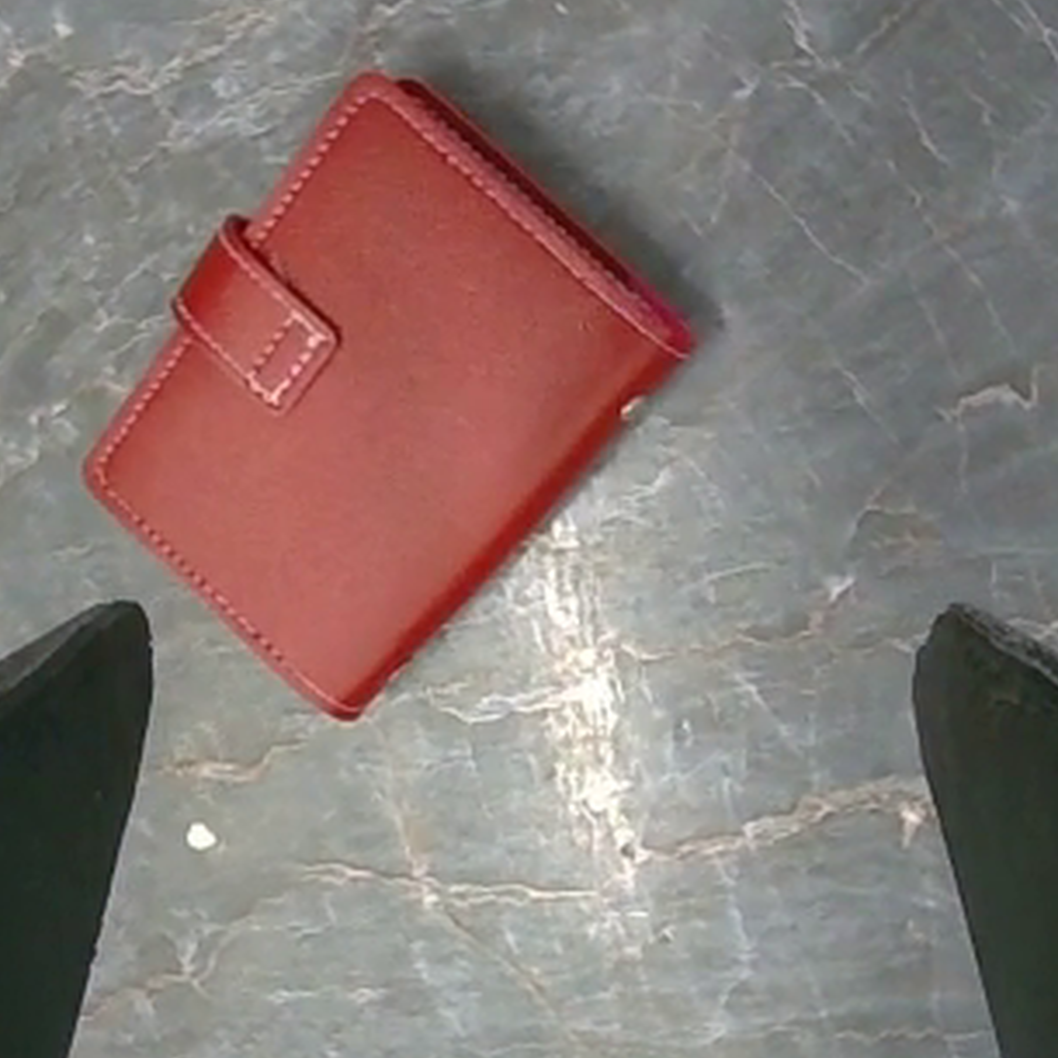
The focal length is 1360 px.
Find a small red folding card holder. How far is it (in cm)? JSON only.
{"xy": [407, 352], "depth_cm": 24.9}
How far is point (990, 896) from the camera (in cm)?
12.7
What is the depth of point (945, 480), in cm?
24.0
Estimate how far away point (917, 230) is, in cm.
23.5
